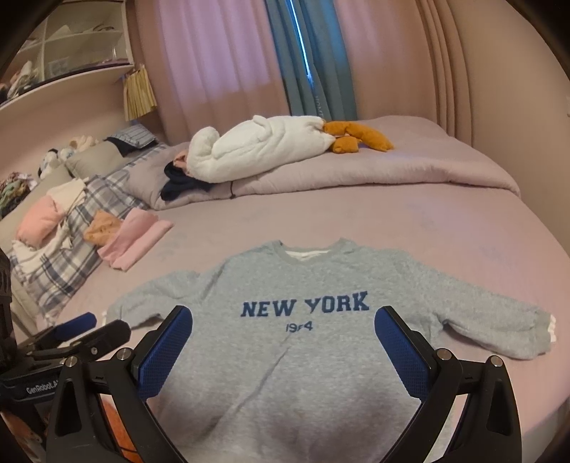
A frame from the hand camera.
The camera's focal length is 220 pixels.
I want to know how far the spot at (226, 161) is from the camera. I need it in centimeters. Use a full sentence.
The spot at (226, 161) lies at roughly 66.8cm from the camera.
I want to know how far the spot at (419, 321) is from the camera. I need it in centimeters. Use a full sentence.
The spot at (419, 321) lies at roughly 25.5cm from the camera.
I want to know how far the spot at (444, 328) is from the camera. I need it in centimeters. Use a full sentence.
The spot at (444, 328) lies at roughly 24.8cm from the camera.
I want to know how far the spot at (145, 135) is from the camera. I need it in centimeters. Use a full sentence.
The spot at (145, 135) lies at roughly 117.4cm from the camera.
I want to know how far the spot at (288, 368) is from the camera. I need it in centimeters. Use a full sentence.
The spot at (288, 368) lies at roughly 26.7cm from the camera.
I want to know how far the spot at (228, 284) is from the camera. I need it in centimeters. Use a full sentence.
The spot at (228, 284) lies at roughly 43.1cm from the camera.
